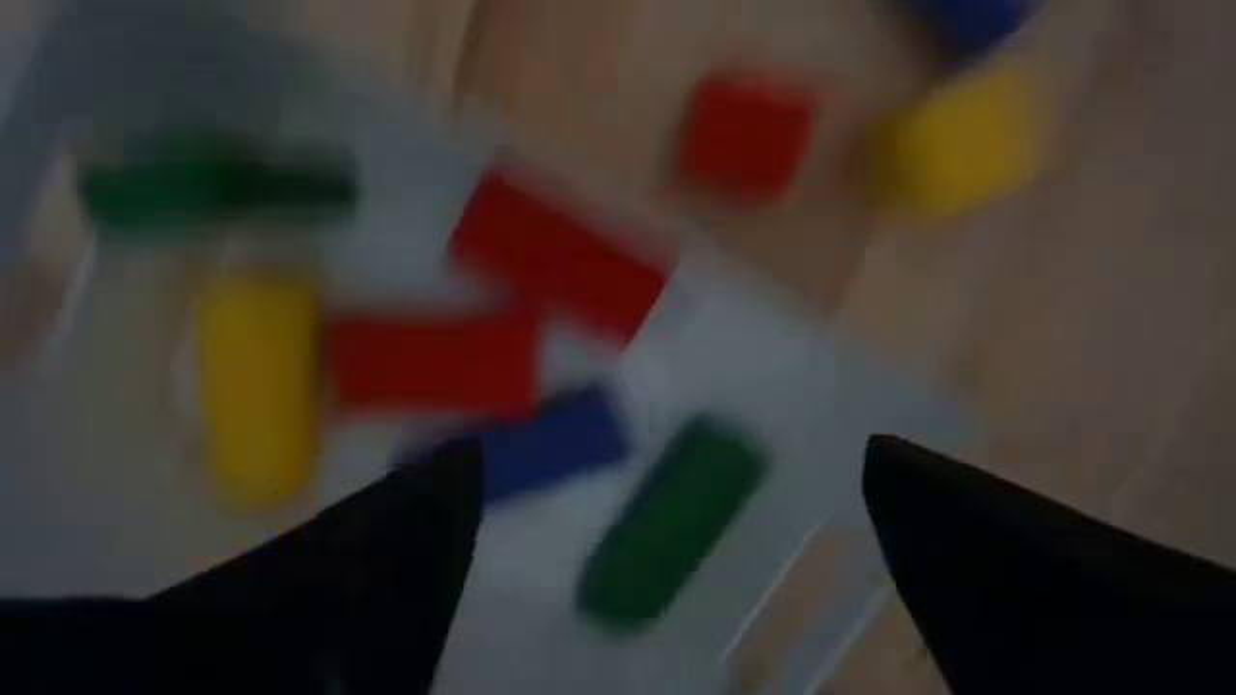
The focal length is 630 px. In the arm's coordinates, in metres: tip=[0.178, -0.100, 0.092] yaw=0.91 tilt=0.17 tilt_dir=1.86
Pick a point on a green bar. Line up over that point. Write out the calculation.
Green bar: at (673, 518)
Spot straight below the gripper: (624, 350)
Offset right in the image ≈ 0.015 m
Offset up in the image ≈ -0.055 m
Image right, in the arm's axes = (cos(yaw), sin(yaw)) = (cos(0.91), sin(0.91)) = (0.614, 0.790)
Image up, in the arm's axes = (-sin(yaw), cos(yaw)) = (-0.790, 0.614)
Move = offset right × image right + offset up × image up = 0.015 × (0.614, 0.790) + (-0.055) × (-0.790, 0.614) = (0.053, -0.022) m
New position = tip + move = (0.178, -0.100) + (0.053, -0.022) = (0.231, -0.122) m
Length of the move = √(0.053² + (-0.022)²) = 0.057 m
Lined up before moving (within 0.02 m)? 0.057 ≥ 0.02, so no
